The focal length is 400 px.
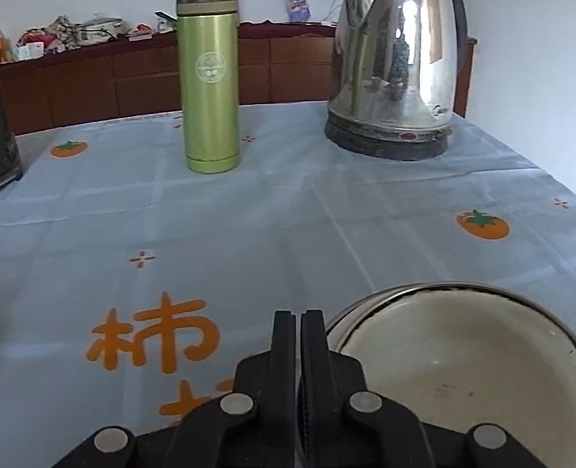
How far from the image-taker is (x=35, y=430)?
0.538 feet

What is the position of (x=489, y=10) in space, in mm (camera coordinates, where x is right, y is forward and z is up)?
(1122, 1781, 1231)

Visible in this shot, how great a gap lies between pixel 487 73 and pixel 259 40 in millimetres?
1276

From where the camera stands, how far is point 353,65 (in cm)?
42.7

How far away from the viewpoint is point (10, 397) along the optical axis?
0.584ft

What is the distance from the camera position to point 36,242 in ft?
0.996

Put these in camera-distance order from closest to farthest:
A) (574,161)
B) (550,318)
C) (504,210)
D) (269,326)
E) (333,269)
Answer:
(550,318)
(269,326)
(333,269)
(504,210)
(574,161)

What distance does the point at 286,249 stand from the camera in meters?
0.299

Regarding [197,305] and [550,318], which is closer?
[550,318]

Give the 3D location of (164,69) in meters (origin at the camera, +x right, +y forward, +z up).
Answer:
(-0.631, 1.869, 0.831)

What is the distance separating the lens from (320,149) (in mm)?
459

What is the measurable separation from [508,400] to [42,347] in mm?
252

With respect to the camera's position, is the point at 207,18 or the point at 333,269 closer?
the point at 333,269

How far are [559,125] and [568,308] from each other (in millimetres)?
1726

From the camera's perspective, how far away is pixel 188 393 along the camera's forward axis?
19.5 cm

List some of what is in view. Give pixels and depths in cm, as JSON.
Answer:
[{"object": "persimmon-print tablecloth", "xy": [90, 225], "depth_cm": 32.5}, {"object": "steel kettle", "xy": [395, 61], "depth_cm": 40.5}, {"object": "wooden sideboard", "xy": [130, 75], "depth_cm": 184.6}, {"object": "green flask", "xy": [211, 81], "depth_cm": 35.7}]

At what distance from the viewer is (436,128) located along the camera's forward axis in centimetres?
43.2

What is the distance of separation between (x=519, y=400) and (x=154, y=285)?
0.228 m
